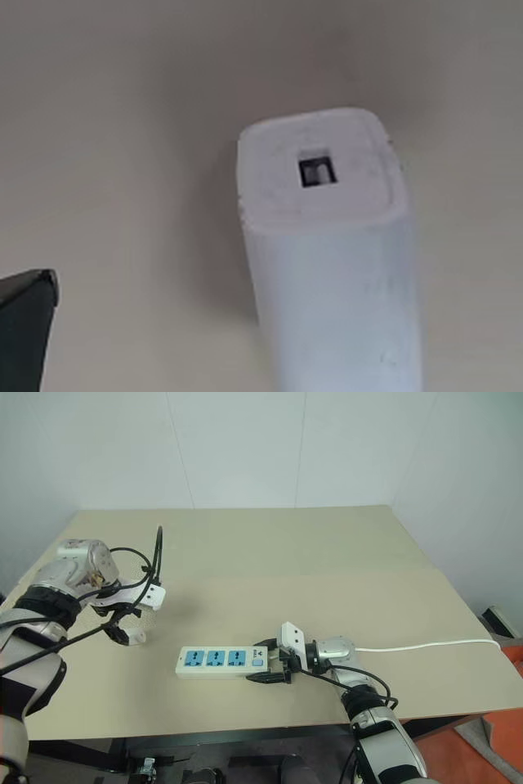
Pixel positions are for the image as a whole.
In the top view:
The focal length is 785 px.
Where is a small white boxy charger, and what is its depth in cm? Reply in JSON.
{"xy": [331, 287], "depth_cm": 10.0}
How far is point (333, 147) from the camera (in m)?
0.106
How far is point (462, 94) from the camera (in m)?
0.120
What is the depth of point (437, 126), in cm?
12.2
